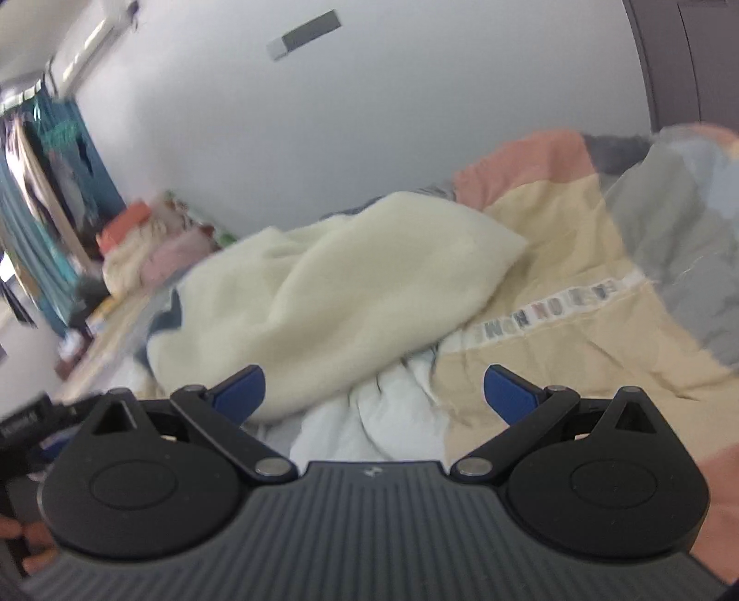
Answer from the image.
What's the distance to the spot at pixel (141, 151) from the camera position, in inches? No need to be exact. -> 62
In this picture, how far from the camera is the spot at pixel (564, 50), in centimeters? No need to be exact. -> 102
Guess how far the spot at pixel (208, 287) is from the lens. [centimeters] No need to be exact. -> 44
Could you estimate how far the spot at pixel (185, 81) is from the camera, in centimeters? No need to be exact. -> 133
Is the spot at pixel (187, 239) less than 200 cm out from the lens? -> yes
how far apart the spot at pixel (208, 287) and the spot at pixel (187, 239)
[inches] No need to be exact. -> 55
